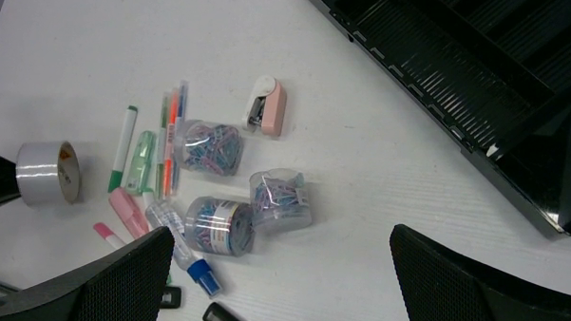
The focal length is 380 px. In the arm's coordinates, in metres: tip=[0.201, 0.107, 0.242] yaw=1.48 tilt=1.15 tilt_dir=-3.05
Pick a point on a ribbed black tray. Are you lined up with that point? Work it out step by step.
Ribbed black tray: pixel (429, 49)
Going straight down, the gripper lands at: (373, 250)
Gap right in the picture ≈ 0.068 m
Gap up in the picture ≈ 0.200 m
Picture right, in the arm's axes = (cos(yaw), sin(yaw)) = (cos(1.48), sin(1.48)) = (0.091, 0.996)
Picture up, in the arm's axes = (-sin(yaw), cos(yaw)) = (-0.996, 0.091)
Move = gap right × picture right + gap up × picture up = 0.068 × (0.091, 0.996) + 0.200 × (-0.996, 0.091) = (-0.193, 0.086) m
New position = tip + move = (0.201, 0.107) + (-0.193, 0.086) = (0.008, 0.193) m
Length of the move = √((-0.193)² + 0.086²) = 0.211 m
Lined up (within 0.02 m)? 0.211 ≥ 0.02, so no
